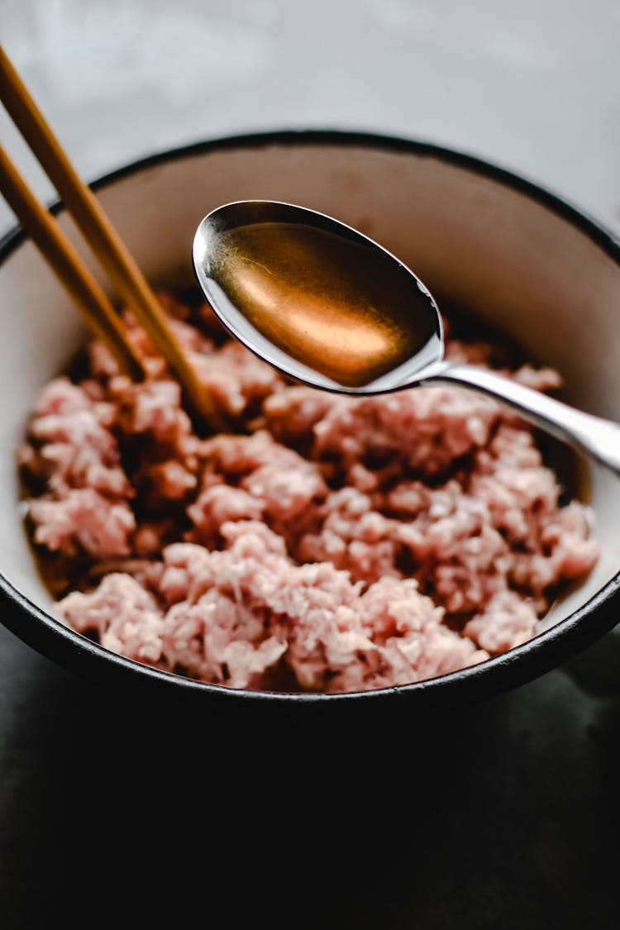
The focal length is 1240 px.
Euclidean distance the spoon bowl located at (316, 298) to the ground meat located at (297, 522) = 5.3 cm
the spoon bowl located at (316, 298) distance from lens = 28.9 cm
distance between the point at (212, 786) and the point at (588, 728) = 9.2 cm
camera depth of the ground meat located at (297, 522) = 29.8 cm
